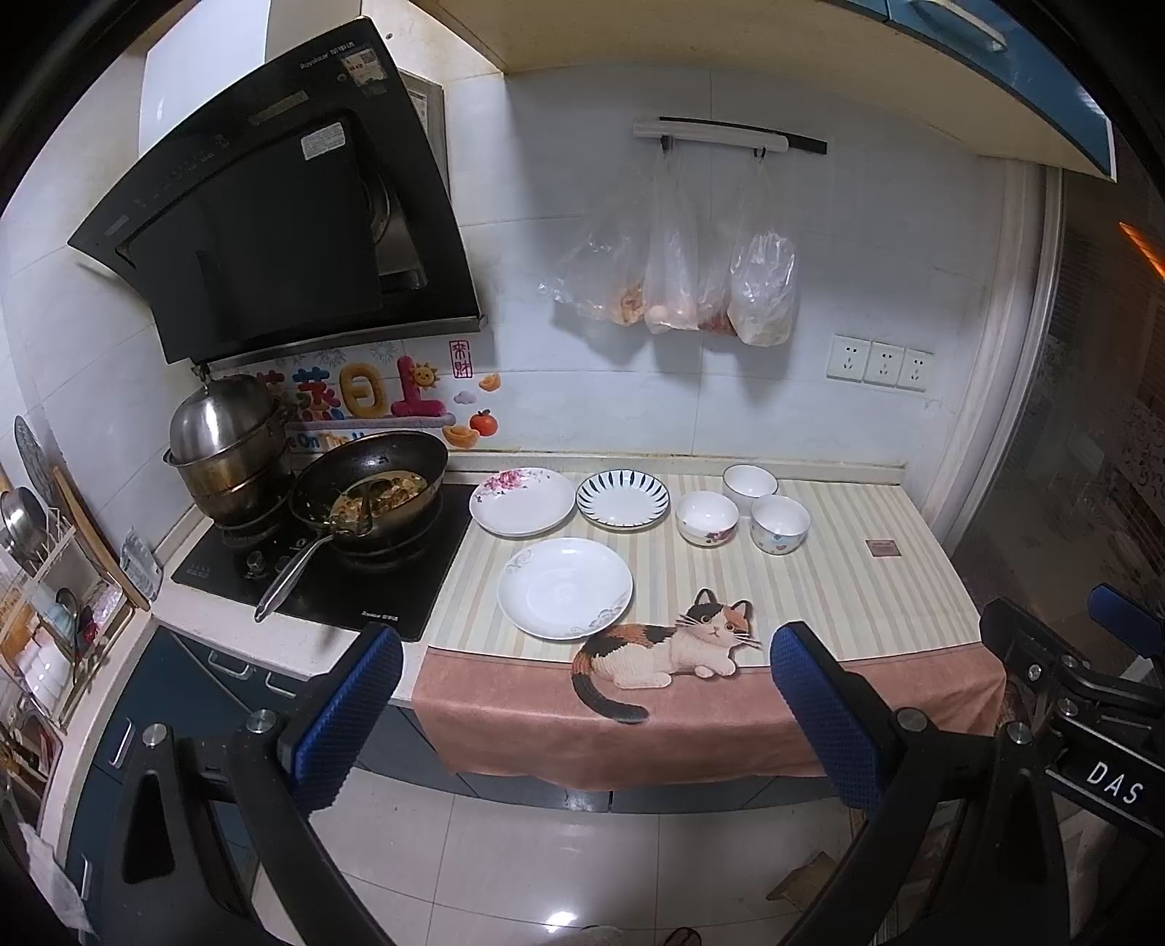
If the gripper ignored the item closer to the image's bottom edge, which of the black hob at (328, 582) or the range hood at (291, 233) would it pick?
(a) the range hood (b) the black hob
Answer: (a) the range hood
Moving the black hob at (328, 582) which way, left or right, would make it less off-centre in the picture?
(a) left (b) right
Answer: (b) right
